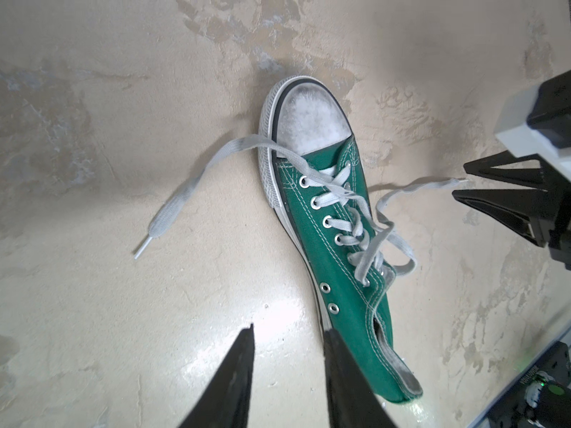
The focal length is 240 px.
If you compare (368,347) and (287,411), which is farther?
(287,411)

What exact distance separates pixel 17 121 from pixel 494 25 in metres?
0.508

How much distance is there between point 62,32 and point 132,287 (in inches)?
6.61

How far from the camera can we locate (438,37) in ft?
0.891

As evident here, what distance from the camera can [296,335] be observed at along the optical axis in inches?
8.99

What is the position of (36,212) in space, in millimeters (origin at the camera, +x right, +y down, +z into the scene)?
(-162, -1, 159)

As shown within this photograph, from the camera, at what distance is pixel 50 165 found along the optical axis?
15.9 cm

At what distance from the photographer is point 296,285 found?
8.87 inches

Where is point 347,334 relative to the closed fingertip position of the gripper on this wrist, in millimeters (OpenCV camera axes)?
(49, 42, 100)

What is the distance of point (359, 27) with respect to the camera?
23.4cm

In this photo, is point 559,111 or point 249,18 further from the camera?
point 249,18

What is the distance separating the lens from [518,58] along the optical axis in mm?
327

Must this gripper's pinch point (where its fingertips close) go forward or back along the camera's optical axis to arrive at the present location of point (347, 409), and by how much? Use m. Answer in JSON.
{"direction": "back", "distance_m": 0.035}

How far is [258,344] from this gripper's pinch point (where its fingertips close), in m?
0.137

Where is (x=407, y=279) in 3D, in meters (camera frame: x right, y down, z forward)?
(0.139, 0.070, 0.274)

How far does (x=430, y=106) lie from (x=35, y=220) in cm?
37.2

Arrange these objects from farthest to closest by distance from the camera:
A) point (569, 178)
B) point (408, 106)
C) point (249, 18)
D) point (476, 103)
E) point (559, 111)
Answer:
1. point (476, 103)
2. point (408, 106)
3. point (249, 18)
4. point (569, 178)
5. point (559, 111)

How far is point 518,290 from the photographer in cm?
35.1

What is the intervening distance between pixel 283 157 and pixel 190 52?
107mm

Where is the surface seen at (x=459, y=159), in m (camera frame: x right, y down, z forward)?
(0.219, -0.064, 0.294)

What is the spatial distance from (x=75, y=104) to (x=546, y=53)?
0.596 meters

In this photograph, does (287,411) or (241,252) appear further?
(287,411)

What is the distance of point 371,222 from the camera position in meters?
0.203

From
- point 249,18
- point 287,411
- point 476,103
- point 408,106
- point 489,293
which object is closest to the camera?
point 249,18

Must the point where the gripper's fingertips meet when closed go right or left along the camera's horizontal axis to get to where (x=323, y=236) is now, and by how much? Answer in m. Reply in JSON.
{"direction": "right", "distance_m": 0.029}

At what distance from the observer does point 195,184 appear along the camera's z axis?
0.624 ft

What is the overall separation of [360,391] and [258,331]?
166 millimetres
